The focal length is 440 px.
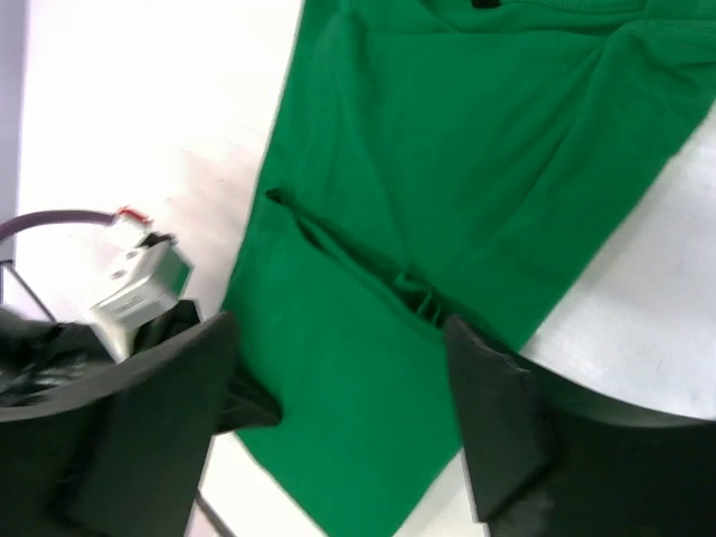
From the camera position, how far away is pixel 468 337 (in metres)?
0.127

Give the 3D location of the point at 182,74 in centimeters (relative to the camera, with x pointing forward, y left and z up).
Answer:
(38.0, 15.4, 17.6)

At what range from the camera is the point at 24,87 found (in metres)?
0.569

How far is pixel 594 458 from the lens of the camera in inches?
2.42

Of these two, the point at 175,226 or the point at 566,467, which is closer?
the point at 566,467

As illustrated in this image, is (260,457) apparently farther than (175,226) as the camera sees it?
No

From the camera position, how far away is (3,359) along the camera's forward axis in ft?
0.772

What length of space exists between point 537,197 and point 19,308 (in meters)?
0.762

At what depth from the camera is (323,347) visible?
1.037ft

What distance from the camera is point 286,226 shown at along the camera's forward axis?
0.322 meters

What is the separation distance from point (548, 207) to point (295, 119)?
184mm

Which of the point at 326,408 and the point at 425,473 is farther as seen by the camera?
the point at 326,408

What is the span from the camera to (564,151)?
0.691ft

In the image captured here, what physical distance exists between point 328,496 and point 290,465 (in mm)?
41

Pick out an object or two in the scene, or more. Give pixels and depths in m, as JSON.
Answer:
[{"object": "green cloth", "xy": [448, 156], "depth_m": 0.248}]

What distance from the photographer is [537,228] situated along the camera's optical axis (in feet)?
0.734

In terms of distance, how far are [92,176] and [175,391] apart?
0.491m

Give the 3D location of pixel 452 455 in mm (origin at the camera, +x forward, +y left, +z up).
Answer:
(268, -58, -111)
